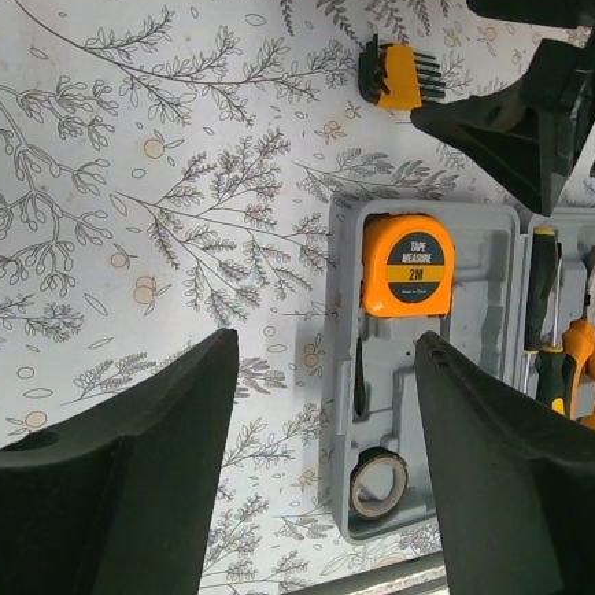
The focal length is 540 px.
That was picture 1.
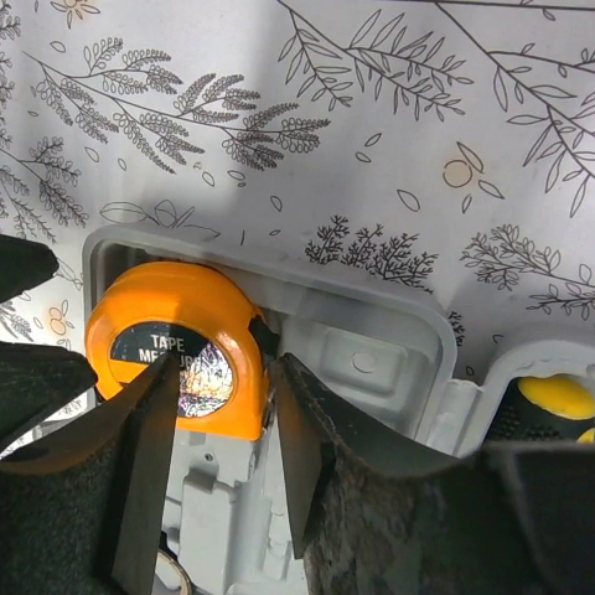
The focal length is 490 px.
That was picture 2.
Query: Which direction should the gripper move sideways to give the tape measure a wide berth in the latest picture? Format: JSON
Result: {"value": "right"}
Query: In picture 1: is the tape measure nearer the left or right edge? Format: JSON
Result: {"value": "right"}
